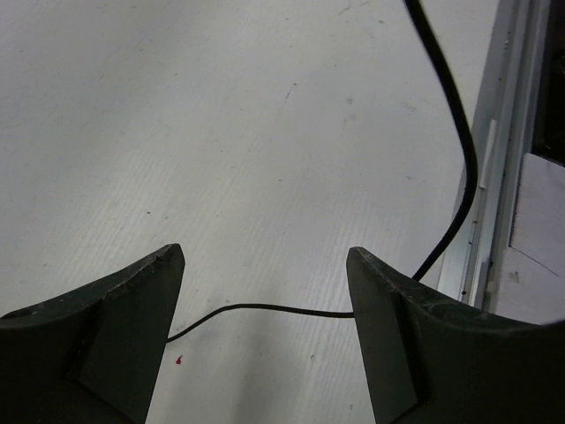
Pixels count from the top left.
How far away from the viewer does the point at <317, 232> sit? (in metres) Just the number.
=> 0.251
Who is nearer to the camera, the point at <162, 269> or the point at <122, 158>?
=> point at <162, 269>
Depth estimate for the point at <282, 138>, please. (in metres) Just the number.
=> 0.274
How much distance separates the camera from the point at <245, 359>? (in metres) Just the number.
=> 0.219
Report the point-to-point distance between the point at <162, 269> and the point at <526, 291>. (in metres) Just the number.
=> 0.260
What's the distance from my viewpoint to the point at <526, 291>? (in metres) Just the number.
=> 0.251
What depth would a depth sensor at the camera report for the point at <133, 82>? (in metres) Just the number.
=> 0.277
